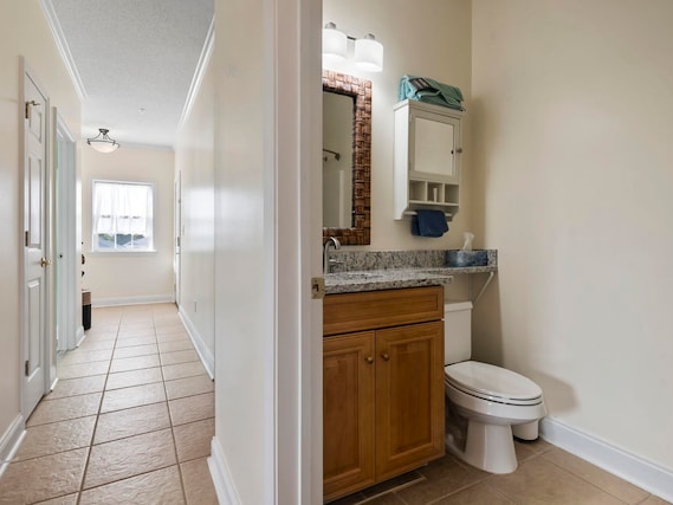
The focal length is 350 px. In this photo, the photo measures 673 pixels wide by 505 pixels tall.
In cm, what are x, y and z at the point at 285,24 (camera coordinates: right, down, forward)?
(-13, -57, 88)

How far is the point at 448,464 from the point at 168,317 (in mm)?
4193

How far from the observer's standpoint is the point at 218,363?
1707 mm

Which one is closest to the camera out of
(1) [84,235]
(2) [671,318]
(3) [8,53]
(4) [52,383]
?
(2) [671,318]

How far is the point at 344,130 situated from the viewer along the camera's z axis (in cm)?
197

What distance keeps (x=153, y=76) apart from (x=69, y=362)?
2.70 meters

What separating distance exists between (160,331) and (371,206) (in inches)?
127

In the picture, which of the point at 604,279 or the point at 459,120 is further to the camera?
the point at 459,120

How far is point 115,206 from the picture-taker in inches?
221

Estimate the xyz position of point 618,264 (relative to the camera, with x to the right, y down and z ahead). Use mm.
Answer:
(1330, 56, 1673)

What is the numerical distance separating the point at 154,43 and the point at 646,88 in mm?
3212

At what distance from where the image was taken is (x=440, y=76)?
2280 millimetres

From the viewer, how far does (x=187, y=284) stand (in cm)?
418

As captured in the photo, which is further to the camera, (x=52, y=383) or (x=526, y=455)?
(x=52, y=383)

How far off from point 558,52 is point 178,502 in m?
2.82

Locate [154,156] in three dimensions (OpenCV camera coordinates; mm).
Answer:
(-3017, -1587, 5850)

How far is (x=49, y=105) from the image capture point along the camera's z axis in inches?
98.6

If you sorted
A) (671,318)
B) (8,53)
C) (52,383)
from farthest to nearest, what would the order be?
(52,383)
(8,53)
(671,318)

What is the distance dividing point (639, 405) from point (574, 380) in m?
0.28

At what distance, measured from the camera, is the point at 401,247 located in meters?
2.18

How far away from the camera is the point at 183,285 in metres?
4.51

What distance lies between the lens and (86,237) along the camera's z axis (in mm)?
5415

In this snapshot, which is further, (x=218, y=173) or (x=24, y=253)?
(x=24, y=253)
